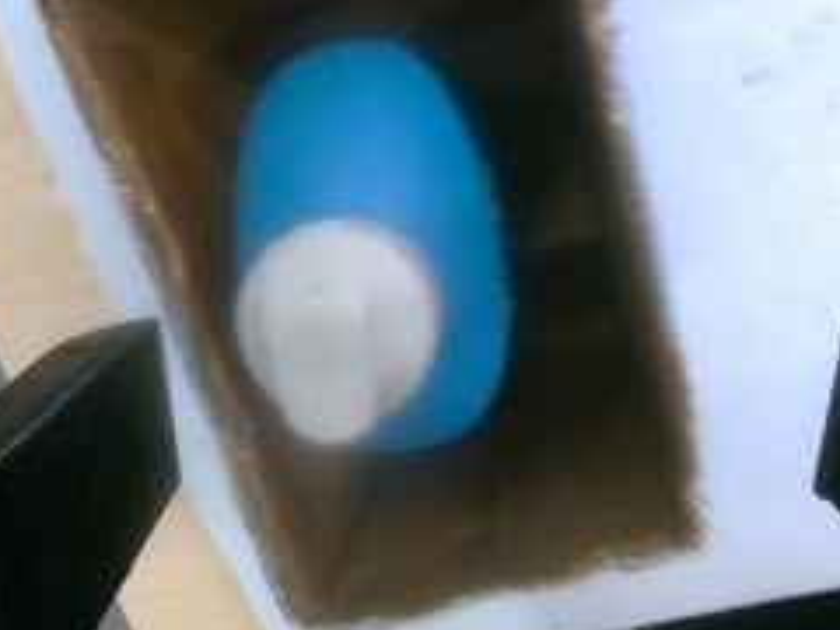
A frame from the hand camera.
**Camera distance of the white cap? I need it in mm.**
114 millimeters

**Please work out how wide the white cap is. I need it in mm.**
31 millimeters

